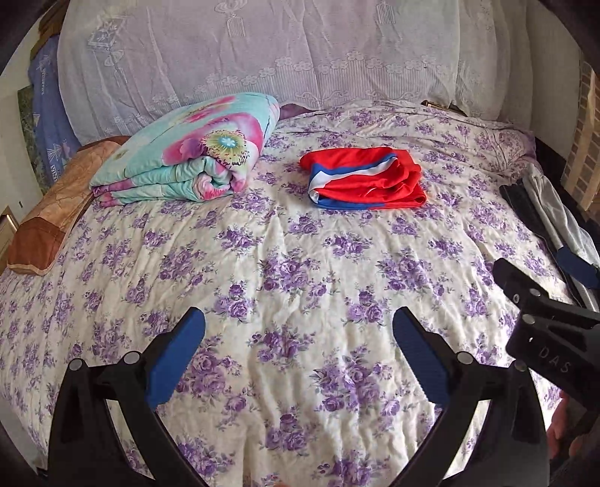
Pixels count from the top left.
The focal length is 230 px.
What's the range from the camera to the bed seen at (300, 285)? 28.5 centimeters from the camera.
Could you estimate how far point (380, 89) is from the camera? Somewhere near 55.8 centimeters.
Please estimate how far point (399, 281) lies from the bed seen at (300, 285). Roughly 13.1 centimeters in a straight line.
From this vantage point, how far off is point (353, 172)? About 41.8 centimeters.
